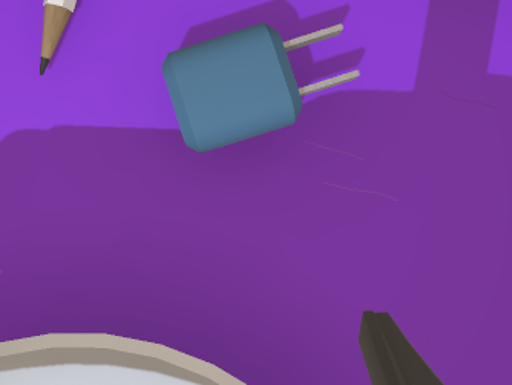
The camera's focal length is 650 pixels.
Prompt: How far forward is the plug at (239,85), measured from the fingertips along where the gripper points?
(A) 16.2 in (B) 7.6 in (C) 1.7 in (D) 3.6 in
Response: (C) 1.7 in

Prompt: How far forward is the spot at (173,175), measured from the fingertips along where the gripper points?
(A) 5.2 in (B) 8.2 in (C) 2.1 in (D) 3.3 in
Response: (C) 2.1 in

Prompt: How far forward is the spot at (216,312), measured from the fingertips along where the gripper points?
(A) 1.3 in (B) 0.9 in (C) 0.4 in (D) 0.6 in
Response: (A) 1.3 in

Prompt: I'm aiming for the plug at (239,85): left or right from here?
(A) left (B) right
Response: (B) right

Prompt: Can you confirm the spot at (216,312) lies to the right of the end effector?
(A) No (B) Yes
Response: (B) Yes

